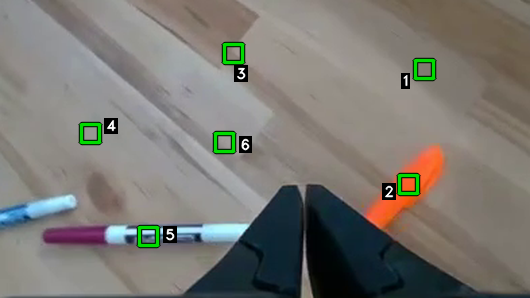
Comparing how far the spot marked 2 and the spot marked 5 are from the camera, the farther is the spot marked 5.
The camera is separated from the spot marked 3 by 27.7 cm.
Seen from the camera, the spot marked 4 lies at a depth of 29.4 cm.
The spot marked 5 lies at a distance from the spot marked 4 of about 8.4 cm.
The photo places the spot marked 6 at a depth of 26.7 cm.
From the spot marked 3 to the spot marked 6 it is 5.8 cm.
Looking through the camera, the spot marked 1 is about 24.4 cm away.
